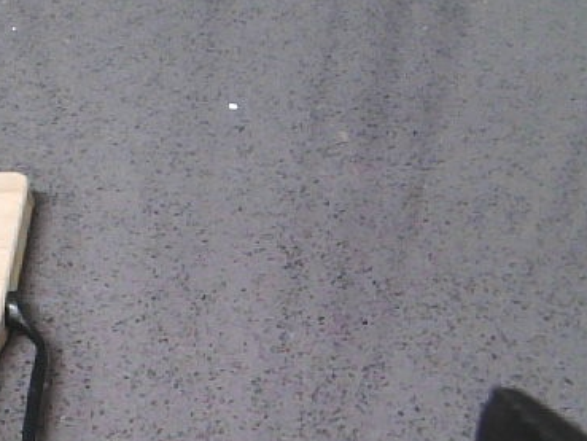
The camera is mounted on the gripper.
Looking at this photo, what's the depth of the spot at pixel (476, 78)?
=> Somewhere near 51.9 centimetres.
Find the distance between the spot at pixel (476, 78) and the spot at pixel (511, 331).
=> About 20.8 centimetres.
closest to cam between the spot at pixel (411, 13) and the spot at pixel (83, 207)?
=> The spot at pixel (83, 207) is closer.
Please estimate how far the spot at pixel (212, 351) lies from the spot at pixel (83, 207).
=> 11.7 centimetres or so.
Report the depth value at the spot at pixel (276, 288).
=> That's 37.7 centimetres.
